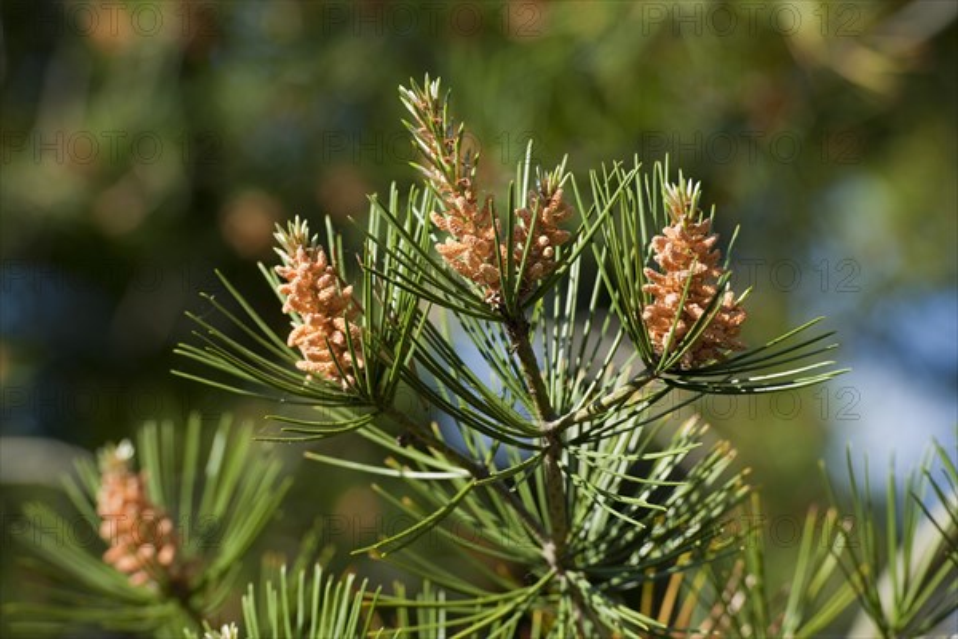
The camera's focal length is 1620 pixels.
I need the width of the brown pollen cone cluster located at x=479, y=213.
4 centimeters.
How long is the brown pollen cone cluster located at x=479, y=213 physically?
6 centimeters.
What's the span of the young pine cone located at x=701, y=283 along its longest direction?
5 centimeters.
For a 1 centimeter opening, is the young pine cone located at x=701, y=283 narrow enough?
No.
